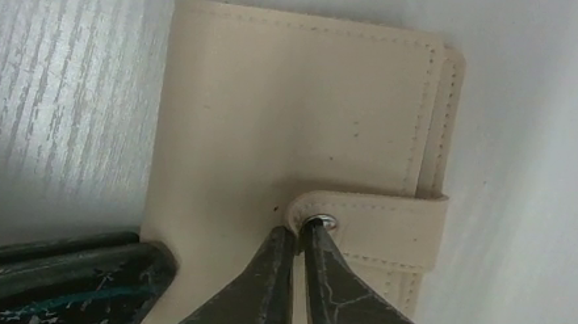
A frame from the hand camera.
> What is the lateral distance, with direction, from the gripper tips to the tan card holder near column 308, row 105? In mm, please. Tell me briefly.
Around 3 mm right.
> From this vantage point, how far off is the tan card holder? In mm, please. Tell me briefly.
Approximately 146 mm.
